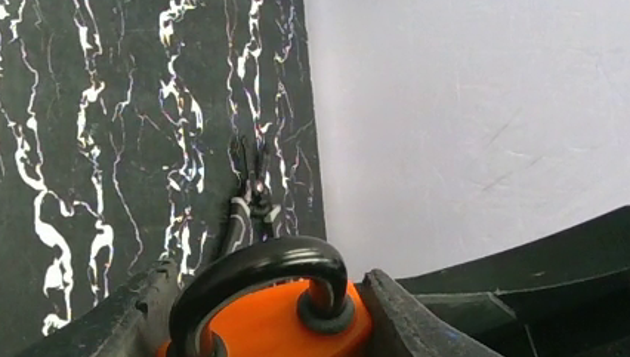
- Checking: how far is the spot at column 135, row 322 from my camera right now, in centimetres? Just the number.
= 10.5
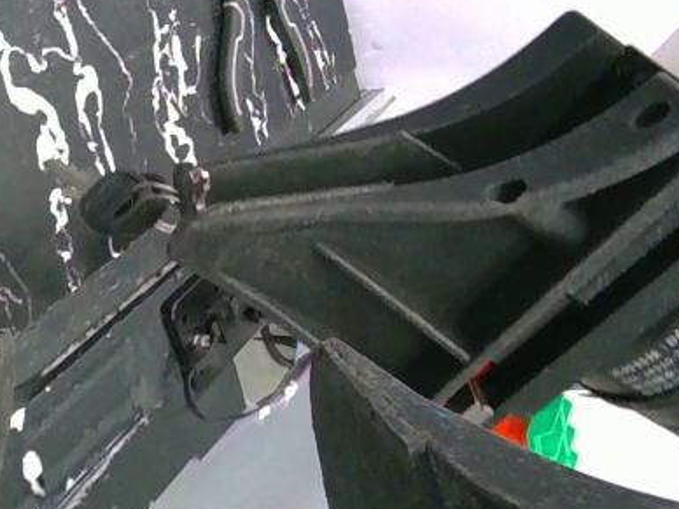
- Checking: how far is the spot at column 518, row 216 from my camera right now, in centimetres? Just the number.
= 18.4
